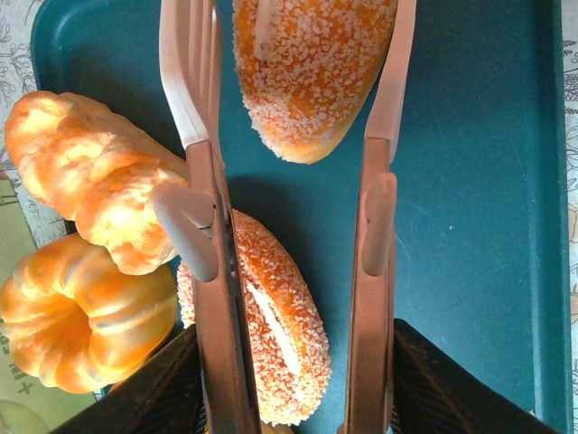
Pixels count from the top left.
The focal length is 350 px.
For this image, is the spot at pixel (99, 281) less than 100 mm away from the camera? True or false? False.
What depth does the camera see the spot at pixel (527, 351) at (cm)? 16.5 cm from the camera.
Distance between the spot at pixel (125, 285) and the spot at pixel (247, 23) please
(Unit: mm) 137 mm
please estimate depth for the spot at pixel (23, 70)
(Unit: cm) Depth: 23.1 cm.
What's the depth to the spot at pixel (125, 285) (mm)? I'd say 180 mm.
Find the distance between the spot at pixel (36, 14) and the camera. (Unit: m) The depth is 0.205 m.
